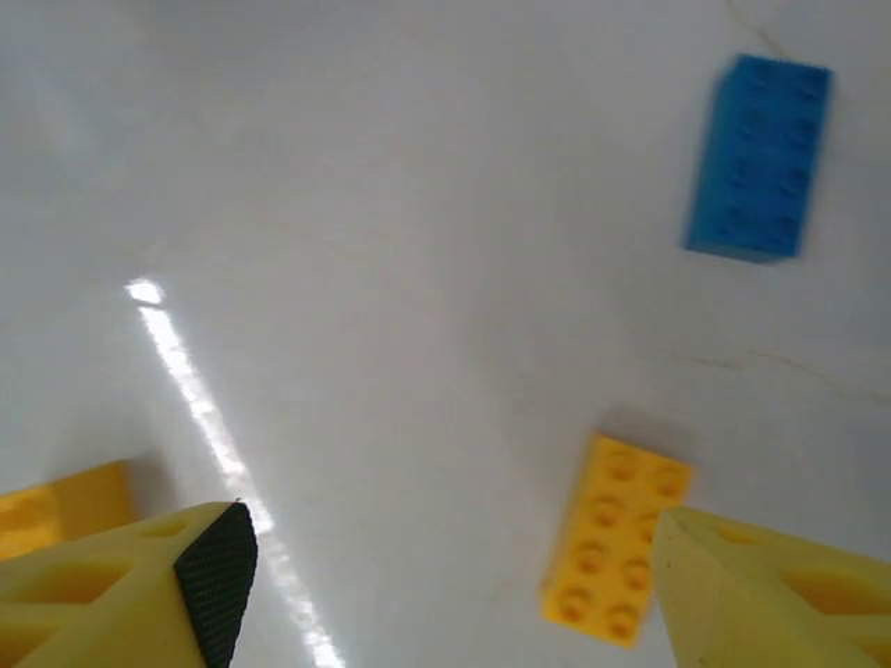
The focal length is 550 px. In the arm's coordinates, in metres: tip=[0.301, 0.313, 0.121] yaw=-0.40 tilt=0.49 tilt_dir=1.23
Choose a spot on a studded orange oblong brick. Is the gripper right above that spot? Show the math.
Studded orange oblong brick: at (617, 557)
Where the gripper would land: (458, 433)
Error right in the image ≈ 0.053 m
Error up in the image ≈ -0.037 m
Image right, in the arm's axes = (cos(yaw), sin(yaw)) = (cos(-0.40), sin(-0.40)) = (0.921, -0.389)
Image up, in the arm's axes = (-sin(yaw), cos(yaw)) = (0.389, 0.921)
Move = error right × image right + error up × image up = 0.053 × (0.921, -0.389) + (-0.037) × (0.389, 0.921) = (0.034, -0.055) m
Goal = tip + move = (0.301, 0.313) + (0.034, -0.055) = (0.335, 0.258) m
Distance to move = √(0.034² + (-0.055)²) = 0.065 m
Lined up (within 0.02 m)? 0.065 ≥ 0.02, so no
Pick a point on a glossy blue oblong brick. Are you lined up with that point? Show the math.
Glossy blue oblong brick: at (758, 156)
Where the gripper would land: (458, 433)
Error right in the image ≈ 0.098 m
Error up in the image ≈ 0.094 m
Image right, in the arm's axes = (cos(yaw), sin(yaw)) = (cos(-0.40), sin(-0.40)) = (0.921, -0.389)
Image up, in the arm's axes = (-sin(yaw), cos(yaw)) = (0.389, 0.921)
Move = error right × image right + error up × image up = 0.098 × (0.921, -0.389) + 0.094 × (0.389, 0.921) = (0.127, 0.048) m
Goal = tip + move = (0.301, 0.313) + (0.127, 0.048) = (0.428, 0.361) m
Distance to move = √(0.127² + 0.048²) = 0.136 m
Lined up (within 0.02 m)? 0.136 ≥ 0.02, so no
